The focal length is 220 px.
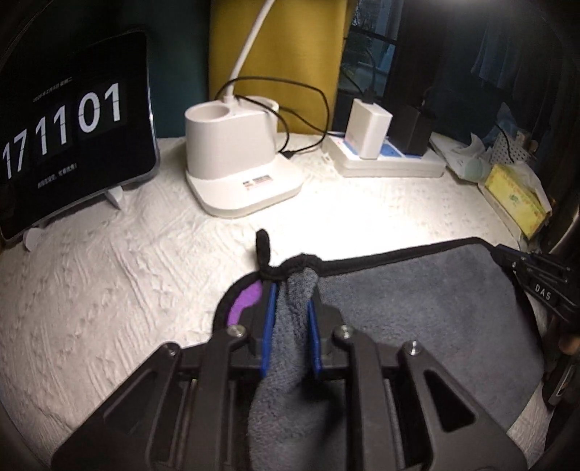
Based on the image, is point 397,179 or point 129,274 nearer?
point 129,274

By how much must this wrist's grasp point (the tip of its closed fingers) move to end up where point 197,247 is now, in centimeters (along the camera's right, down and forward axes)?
(-6.6, -2.5, 2.3)

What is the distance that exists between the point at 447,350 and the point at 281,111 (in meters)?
0.29

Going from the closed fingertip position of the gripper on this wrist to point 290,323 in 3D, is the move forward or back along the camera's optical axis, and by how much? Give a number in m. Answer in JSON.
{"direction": "back", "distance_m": 0.029}

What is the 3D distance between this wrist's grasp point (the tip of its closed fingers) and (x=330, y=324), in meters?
0.05

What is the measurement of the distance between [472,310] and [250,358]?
173 mm

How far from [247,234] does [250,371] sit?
115 mm

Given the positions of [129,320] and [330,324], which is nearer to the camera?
[330,324]

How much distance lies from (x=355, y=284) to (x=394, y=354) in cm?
6.7

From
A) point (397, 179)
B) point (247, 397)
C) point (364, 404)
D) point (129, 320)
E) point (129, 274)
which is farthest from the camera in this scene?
point (397, 179)

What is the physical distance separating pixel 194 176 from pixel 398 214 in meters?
0.20

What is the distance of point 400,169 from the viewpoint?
9.83 inches

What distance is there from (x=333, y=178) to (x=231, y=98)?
13.3 cm

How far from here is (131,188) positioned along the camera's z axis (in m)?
0.19

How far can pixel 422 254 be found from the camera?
159 millimetres

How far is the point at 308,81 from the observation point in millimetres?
203

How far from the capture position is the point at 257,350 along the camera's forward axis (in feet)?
0.23

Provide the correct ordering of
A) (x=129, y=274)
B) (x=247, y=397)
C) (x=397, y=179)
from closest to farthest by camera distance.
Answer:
(x=247, y=397)
(x=129, y=274)
(x=397, y=179)

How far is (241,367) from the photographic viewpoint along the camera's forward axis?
0.06 meters

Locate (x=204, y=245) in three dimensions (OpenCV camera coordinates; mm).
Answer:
(-62, 8, 156)

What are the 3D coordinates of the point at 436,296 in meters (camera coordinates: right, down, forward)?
(0.110, 0.047, 0.133)

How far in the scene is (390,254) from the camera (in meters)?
0.15

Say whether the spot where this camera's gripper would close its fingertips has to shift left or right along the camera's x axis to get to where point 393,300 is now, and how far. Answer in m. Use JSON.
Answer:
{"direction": "right", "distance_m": 0.068}

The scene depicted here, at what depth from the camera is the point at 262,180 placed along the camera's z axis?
0.20m

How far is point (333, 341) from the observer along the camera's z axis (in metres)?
0.07

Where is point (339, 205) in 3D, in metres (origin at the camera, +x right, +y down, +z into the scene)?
(0.048, -0.027, 0.202)
